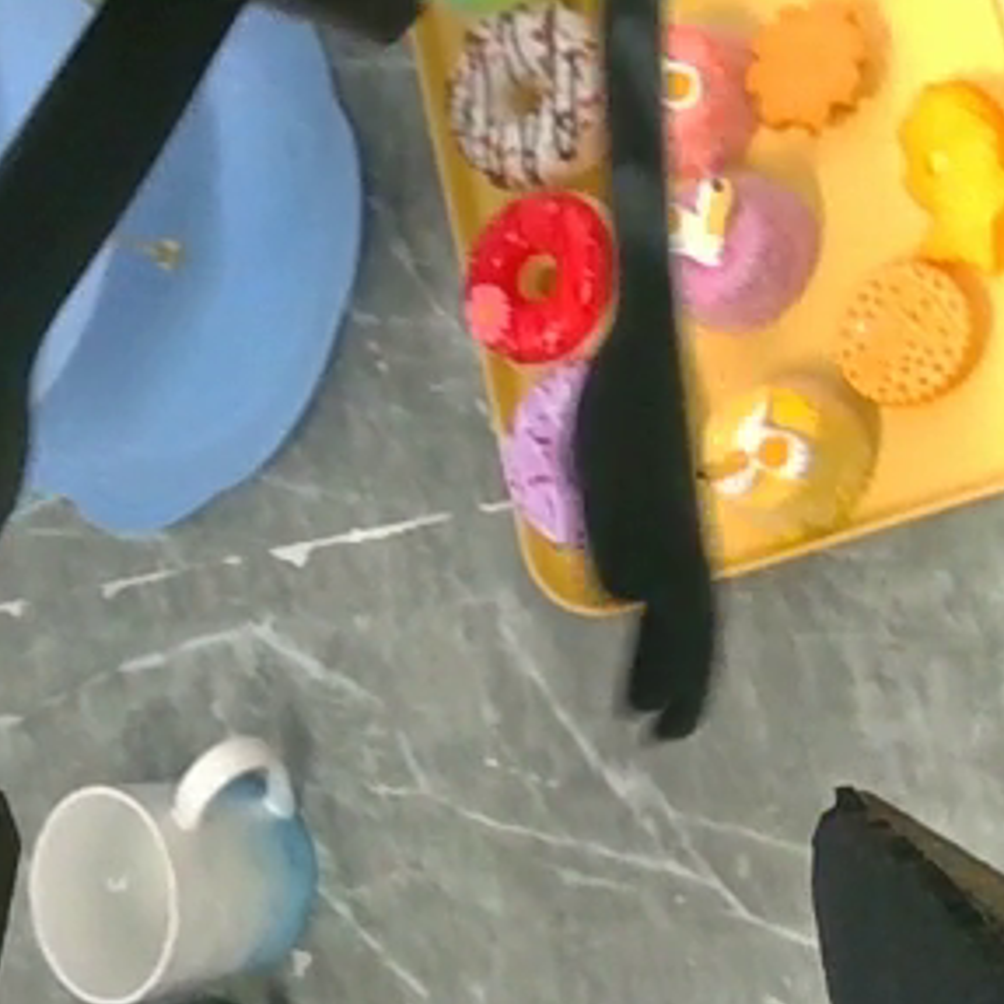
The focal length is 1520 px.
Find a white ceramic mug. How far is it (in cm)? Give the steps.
Location: (180, 858)
Edges: (32, 925), (307, 833)
Size in pixels = √((307 − 32)² + (925 − 833)²) = 290 px
Real size ≈ 12.0 cm
Depth = focal length × real size ÷ size in pixels = 1520 × 12.0 ÷ 290 = 62.9 cm
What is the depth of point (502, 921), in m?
0.60
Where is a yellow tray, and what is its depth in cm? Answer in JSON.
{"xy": [970, 446], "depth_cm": 49.1}
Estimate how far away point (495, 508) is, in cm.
60.5
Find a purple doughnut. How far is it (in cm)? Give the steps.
Location: (736, 288)
Edges: (705, 324), (794, 190)
Size in pixels = √((794 − 705)² + (324 − 190)²) = 161 px
Real size ≈ 5.4 cm
Depth = focal length × real size ÷ size in pixels = 1520 × 5.4 ÷ 161 = 51.0 cm
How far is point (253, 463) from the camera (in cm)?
65.6
